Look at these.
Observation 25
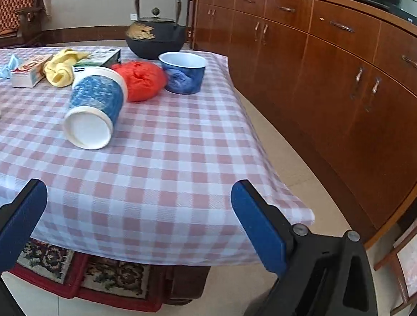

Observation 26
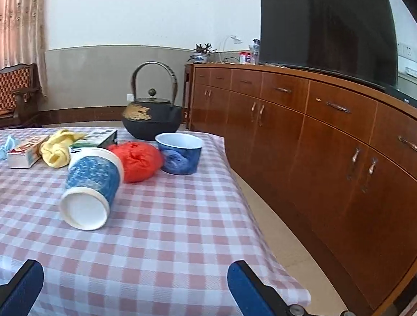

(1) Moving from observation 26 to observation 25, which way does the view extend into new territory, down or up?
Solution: down
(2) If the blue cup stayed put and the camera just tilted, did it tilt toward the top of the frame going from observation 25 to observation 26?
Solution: yes
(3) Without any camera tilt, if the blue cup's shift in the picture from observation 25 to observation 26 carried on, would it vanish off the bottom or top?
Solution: bottom
